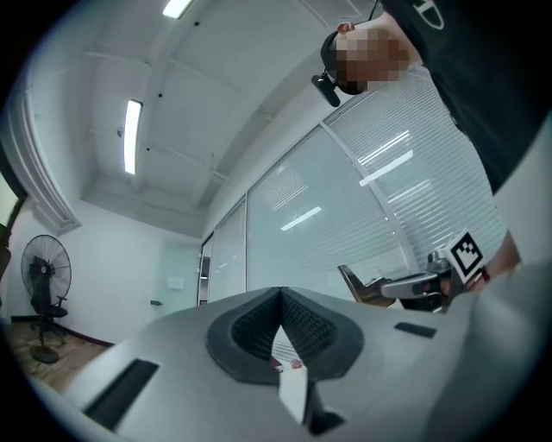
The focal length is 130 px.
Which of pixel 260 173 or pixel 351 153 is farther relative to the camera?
pixel 260 173

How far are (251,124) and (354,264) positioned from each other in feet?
7.236

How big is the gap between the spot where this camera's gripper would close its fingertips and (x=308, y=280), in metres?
0.643

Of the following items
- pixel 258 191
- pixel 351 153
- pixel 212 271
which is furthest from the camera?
pixel 212 271

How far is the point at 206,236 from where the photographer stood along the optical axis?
7.839ft

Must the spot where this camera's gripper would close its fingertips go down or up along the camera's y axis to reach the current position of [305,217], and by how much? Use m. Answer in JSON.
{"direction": "up", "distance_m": 0.084}

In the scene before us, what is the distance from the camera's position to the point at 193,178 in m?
2.378

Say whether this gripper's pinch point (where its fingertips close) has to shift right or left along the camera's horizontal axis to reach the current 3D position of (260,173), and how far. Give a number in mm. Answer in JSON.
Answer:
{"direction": "left", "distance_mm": 199}

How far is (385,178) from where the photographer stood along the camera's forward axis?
51.3 centimetres

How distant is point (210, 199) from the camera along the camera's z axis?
3.029 metres

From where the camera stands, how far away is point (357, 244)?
1.787ft

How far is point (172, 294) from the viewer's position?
180.3cm

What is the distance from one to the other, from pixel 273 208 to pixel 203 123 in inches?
71.18

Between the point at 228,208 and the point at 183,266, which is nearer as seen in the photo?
the point at 228,208

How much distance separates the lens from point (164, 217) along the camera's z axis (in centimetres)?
233.0

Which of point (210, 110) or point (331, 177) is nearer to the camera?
point (331, 177)

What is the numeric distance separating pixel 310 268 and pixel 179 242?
9.169 feet

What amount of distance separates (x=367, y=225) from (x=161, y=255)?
3076 mm

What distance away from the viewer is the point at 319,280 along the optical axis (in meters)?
0.626

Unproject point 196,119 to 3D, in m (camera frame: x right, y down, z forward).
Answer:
(-1.201, -1.525, 1.450)

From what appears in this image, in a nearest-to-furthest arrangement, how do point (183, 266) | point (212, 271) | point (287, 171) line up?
point (287, 171)
point (212, 271)
point (183, 266)

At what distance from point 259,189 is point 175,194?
2630mm

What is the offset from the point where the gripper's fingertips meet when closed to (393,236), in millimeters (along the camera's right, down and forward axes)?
(483, 6, 330)

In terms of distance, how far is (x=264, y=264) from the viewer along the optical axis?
0.959 meters

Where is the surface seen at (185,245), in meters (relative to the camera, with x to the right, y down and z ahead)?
(-1.954, 0.501, 2.406)

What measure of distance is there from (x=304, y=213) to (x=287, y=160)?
61.0cm

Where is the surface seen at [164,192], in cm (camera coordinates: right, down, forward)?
(-271.8, -70.2, 252.2)
